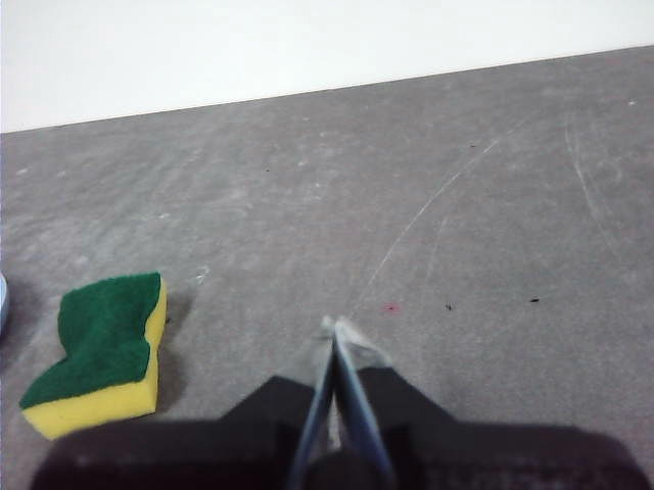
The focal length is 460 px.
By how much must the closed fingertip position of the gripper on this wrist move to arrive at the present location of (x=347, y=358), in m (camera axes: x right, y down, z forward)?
(0.003, 0.000, -0.030)

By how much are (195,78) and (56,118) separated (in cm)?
27.2

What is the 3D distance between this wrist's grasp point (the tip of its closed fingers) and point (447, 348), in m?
0.155

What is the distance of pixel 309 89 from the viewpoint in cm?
75.4

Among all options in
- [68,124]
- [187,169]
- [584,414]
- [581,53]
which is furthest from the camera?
[68,124]

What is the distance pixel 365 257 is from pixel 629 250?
18.2 centimetres

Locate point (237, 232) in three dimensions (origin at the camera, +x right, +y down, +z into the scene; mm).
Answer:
(-88, -10, 416)

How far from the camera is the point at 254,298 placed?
0.335m

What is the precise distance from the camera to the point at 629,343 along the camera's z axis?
0.253 metres

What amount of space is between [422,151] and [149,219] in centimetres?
29.1

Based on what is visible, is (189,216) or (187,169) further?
(187,169)

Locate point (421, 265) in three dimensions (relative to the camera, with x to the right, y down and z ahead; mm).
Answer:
(63, 16, 336)

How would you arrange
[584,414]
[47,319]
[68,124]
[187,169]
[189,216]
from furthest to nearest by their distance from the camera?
1. [68,124]
2. [187,169]
3. [189,216]
4. [47,319]
5. [584,414]

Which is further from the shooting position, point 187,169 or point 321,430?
point 187,169

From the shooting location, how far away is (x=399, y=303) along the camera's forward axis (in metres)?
0.307

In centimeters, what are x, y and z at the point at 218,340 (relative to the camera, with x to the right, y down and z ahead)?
(-7.7, 6.4, 30.5)

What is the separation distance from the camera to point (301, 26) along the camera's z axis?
70.1 centimetres

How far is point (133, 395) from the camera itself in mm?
241

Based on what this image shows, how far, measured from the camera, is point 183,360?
0.294m

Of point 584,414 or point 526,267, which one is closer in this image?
point 584,414

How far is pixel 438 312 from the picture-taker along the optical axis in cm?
29.4

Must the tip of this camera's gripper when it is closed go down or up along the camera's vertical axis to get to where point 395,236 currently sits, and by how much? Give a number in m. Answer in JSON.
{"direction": "up", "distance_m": 0.032}

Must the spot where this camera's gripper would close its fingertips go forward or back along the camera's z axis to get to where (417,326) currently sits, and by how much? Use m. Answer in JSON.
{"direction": "forward", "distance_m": 0.154}

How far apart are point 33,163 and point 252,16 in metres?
0.385

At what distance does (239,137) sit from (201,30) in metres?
0.220

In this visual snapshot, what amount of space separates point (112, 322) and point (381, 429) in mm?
253

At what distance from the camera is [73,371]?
0.251 metres
